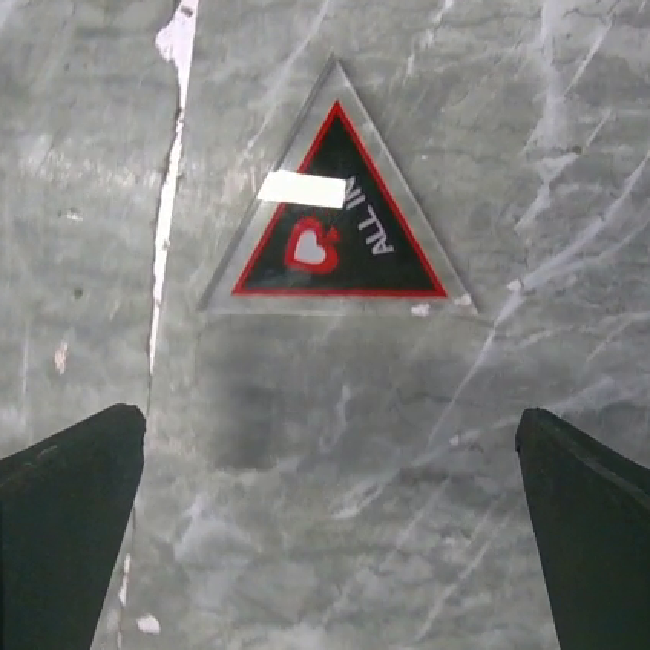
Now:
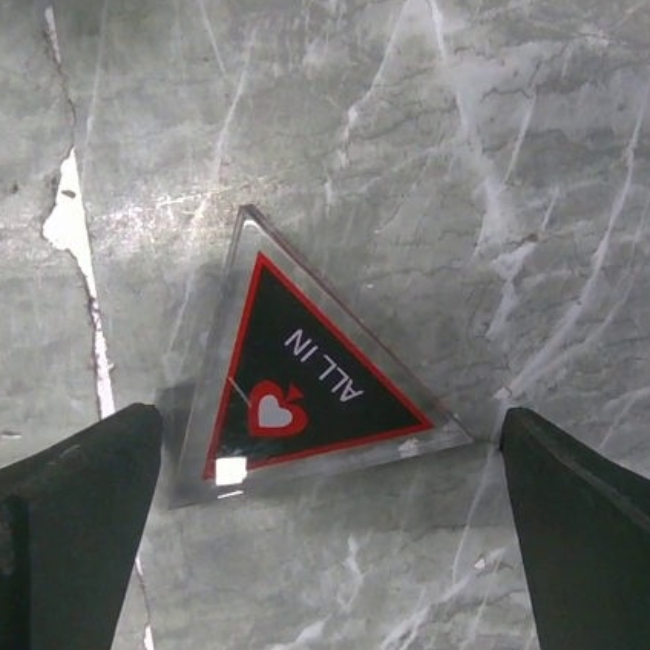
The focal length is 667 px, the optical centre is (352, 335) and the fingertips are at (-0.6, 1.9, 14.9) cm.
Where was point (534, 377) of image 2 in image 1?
[546, 277]
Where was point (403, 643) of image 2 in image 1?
[367, 497]
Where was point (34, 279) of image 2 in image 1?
[135, 80]
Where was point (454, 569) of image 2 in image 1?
[430, 439]
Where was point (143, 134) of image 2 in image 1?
out of view
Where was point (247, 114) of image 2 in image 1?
out of view
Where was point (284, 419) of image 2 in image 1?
[318, 256]
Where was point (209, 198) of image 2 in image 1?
[305, 45]
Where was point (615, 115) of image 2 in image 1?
out of view
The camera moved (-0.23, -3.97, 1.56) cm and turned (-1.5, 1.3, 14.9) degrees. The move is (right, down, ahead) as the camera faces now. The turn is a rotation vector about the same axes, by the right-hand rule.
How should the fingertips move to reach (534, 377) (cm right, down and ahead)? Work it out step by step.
Same point in image 1: (546, 277)
Lens distortion: small
Without the rotation = (546, 277) rotated by (1.5, -1.3, -14.9) degrees = (507, 214)
Parallax in y = 214 − 377 = -163 px
Pixels from centre = 214 − 335 = -121 px
Depth = (focal length × move down − pixels from centre × move ahead) ÷ parallax = (667 × (-3.97) − (-121) × 1.56) ÷ (-163) = (-2647.99 − (-188.76)) ÷ (-163) = -2459.23 ÷ (-163) = 15.1 cm
Right of the camera = (x − centre x) × depth ÷ focal length = (534 − 352) × 15.1 ÷ 667 = 4.1 cm
Down from the camera = (y − centre y) × depth ÷ focal length = (377 − 335) × 15.1 ÷ 667 = 1.0 cm
Offset = (right, down, depth) − fingertips = (4.1, 1.0, 15.1) − (-0.6, 1.9, 14.9) = (4.7, -0.9, 0.2) cm
Between the fingers? maybe
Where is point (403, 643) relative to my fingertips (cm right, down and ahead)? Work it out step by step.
Same point in image 1: (367, 497)
Lens distortion: small
Without the rotation = (367, 497) rotated by (1.5, -1.3, -14.9) degrees = (391, 471)
Parallax in y = 471 − 643 = -172 px
Pixels from centre = 471 − 335 = 136 px
Depth = (focal length × move down − pixels from centre × move ahead) ÷ parallax = (667 × (-3.97) − 136 × 1.56) ÷ (-172) = (-2647.99 − 212.16) ÷ (-172) = -2860.15 ÷ (-172) = 16.6 cm
Right of the camera = (x − centre x) × depth ÷ focal length = (403 − 352) × 16.6 ÷ 667 = 1.3 cm
Down from the camera = (y − centre y) × depth ÷ focal length = (643 − 335) × 16.6 ÷ 667 = 7.7 cm
Offset = (right, down, depth) − fingertips = (1.3, 7.7, 16.6) − (-0.6, 1.9, 14.9) = (1.9, 5.8, 1.7) cm
Between the fingers? no
